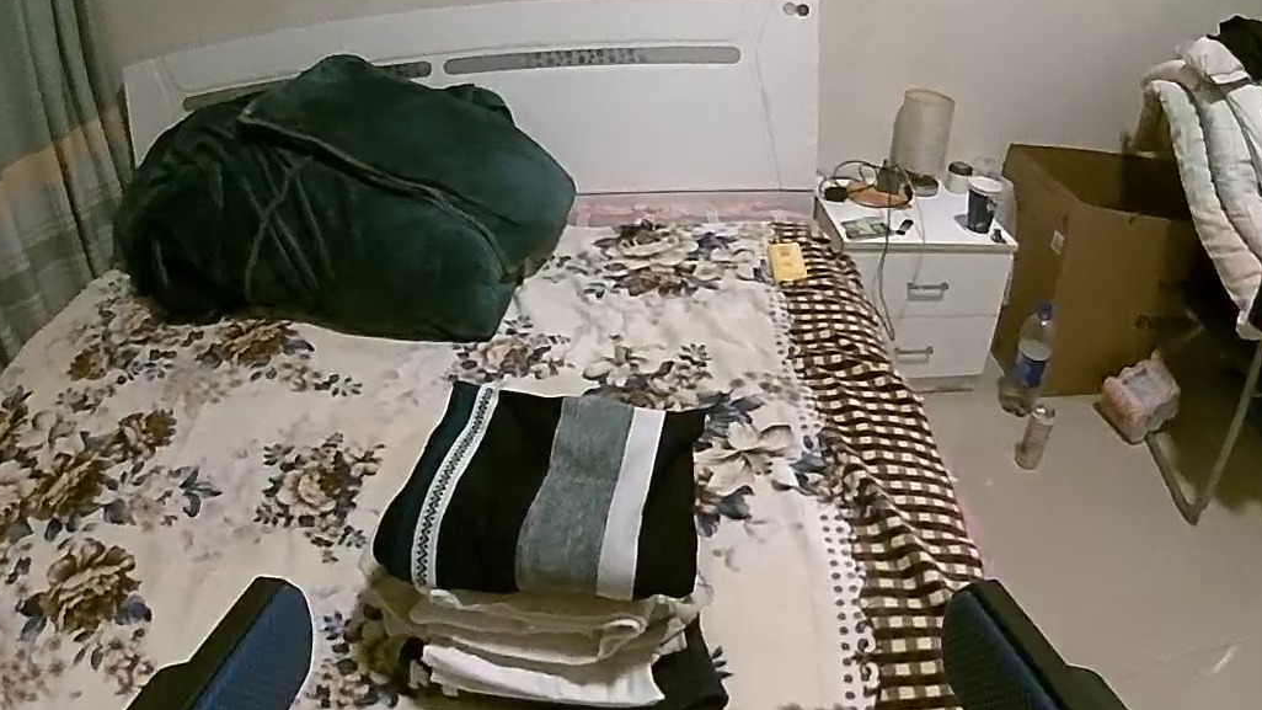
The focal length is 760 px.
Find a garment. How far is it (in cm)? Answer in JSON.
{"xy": [523, 495], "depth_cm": 66.8}
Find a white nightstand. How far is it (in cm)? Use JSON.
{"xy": [940, 278], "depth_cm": 169.0}
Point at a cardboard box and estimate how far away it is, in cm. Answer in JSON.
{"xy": [1105, 222], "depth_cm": 151.8}
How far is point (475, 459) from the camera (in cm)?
71.0
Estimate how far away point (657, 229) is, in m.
1.642
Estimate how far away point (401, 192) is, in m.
1.315
